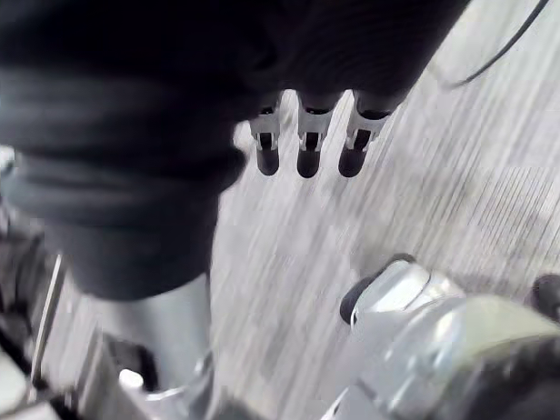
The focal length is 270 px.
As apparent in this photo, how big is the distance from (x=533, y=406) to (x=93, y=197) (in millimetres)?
255

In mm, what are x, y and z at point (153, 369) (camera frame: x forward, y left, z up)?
(101, 49, -61)

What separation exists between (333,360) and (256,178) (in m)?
0.461

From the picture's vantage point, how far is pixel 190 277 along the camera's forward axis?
0.268ft

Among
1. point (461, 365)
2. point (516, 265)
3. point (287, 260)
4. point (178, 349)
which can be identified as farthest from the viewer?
point (287, 260)

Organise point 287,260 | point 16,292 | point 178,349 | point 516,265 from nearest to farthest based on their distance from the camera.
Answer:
1. point 178,349
2. point 516,265
3. point 287,260
4. point 16,292

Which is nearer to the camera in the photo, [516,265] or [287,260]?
[516,265]

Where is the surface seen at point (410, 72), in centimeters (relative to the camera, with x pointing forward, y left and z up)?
(7.9, -3.6, 3.8)

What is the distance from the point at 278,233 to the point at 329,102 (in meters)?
0.579

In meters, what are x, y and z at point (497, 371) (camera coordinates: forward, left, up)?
(0.186, -0.148, -0.110)

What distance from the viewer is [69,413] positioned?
2.819ft

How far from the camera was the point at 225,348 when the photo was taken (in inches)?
27.38

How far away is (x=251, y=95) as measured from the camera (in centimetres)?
6.2

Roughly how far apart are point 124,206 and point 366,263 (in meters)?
0.589

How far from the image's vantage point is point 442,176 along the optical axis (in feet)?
1.824

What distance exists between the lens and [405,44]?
6.8 cm

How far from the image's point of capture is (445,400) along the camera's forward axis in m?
0.201

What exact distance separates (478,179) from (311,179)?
32.2 centimetres

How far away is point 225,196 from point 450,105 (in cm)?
53.4

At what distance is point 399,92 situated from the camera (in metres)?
0.090

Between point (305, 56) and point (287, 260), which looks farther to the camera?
point (287, 260)

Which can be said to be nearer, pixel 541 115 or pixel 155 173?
pixel 155 173

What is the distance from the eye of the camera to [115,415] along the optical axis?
808mm
